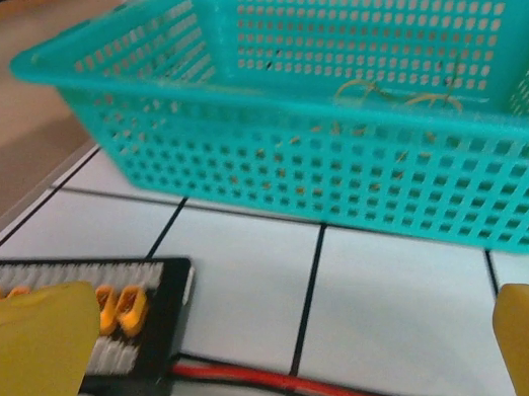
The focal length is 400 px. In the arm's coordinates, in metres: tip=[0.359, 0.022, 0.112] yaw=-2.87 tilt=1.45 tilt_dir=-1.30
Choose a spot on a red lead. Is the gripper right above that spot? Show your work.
Red lead: pixel (250, 379)
Where the gripper would land: below the image
Gap right in the image ≈ -0.019 m
Gap up in the image ≈ 0.034 m
Image right, in the arm's axes = (cos(yaw), sin(yaw)) = (cos(-2.87), sin(-2.87)) = (-0.963, -0.268)
Image up, in the arm's axes = (-sin(yaw), cos(yaw)) = (0.268, -0.963)
Move = gap right · image right + gap up · image up = -0.019 · (-0.963, -0.268) + 0.034 · (0.268, -0.963) = (0.027, -0.028) m
Target = tip + move = (0.359, 0.022) + (0.027, -0.028) = (0.386, -0.006) m
Length of the move = √(0.027² + (-0.028)²) = 0.039 m
Lined up (within 0.02 m)? 0.039 ≥ 0.02, so no
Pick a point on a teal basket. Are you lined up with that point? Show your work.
Teal basket: pixel (271, 100)
Where the gripper would land: below the image
Gap right in the image ≈ -0.010 m
Gap up in the image ≈ 0.103 m
Image right, in the arm's axes = (cos(yaw), sin(yaw)) = (cos(-2.87), sin(-2.87)) = (-0.963, -0.268)
Image up, in the arm's axes = (-sin(yaw), cos(yaw)) = (0.268, -0.963)
Move = gap right · image right + gap up · image up = -0.010 · (-0.963, -0.268) + 0.103 · (0.268, -0.963) = (0.037, -0.097) m
Target = tip + move = (0.359, 0.022) + (0.037, -0.097) = (0.396, -0.075) m
Length of the move = √(0.037² + (-0.097)²) = 0.104 m
Lined up (within 0.02 m)? 0.104 ≥ 0.02, so no
